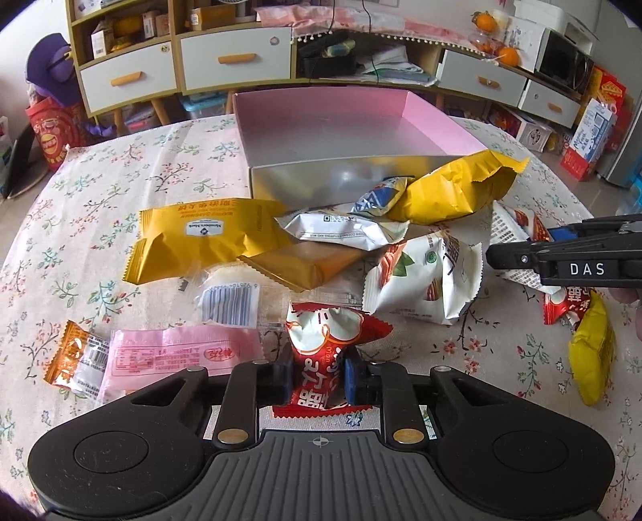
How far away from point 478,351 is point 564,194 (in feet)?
1.155

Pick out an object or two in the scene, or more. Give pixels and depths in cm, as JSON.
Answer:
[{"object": "open box", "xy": [317, 176], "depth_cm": 22.0}, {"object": "large yellow packet", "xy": [452, 188], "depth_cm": 18.8}]

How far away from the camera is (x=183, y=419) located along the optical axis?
0.066 meters

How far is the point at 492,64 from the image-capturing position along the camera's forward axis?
0.833 meters

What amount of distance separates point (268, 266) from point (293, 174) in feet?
0.311

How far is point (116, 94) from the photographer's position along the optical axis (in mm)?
711

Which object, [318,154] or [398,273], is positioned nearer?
[398,273]

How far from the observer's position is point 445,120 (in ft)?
1.033

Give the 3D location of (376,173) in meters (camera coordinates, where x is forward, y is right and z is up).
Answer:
(0.233, 0.044, 0.085)

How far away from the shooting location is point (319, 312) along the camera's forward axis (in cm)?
11.7

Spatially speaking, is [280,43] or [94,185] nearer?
[94,185]

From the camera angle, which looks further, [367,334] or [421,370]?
[421,370]

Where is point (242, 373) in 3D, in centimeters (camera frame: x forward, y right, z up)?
(9.0, -2.6, -3.1)

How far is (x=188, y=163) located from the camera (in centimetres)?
29.2

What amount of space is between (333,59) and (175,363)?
1037 millimetres

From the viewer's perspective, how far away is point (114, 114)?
31.14 inches

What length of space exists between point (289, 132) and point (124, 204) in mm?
204

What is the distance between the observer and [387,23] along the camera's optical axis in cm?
74.3
